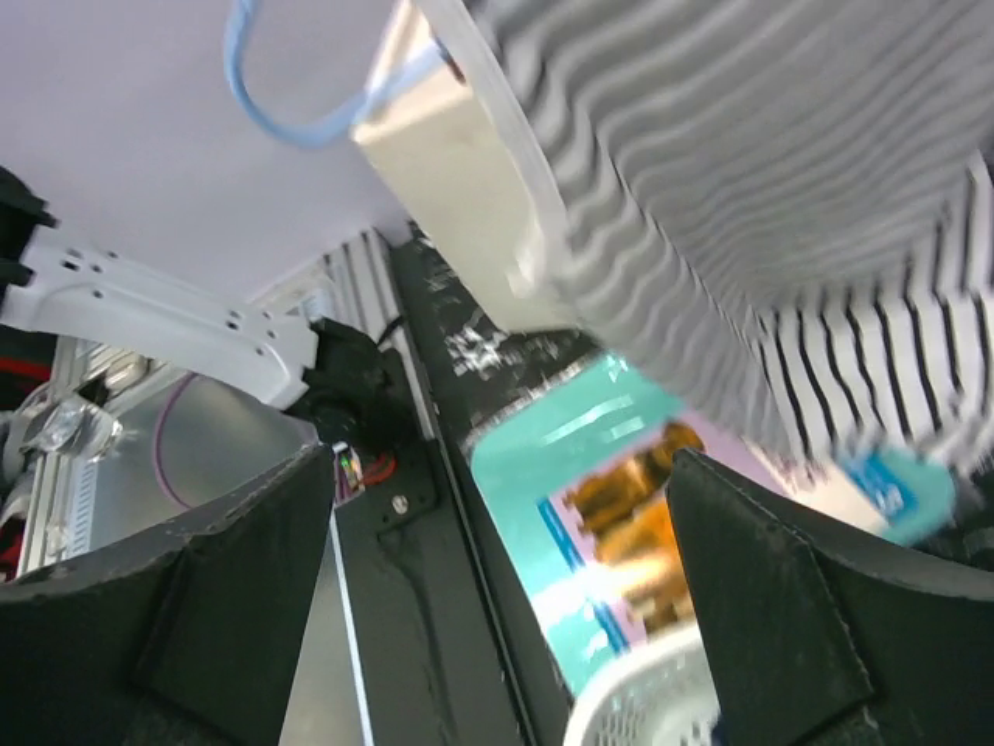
how far till the fingertips are even with the basket located at x=654, y=698 -> 0.9 centimetres
Relative to the gripper, is the basket located at x=654, y=698 on the left? (yes/no) -> no
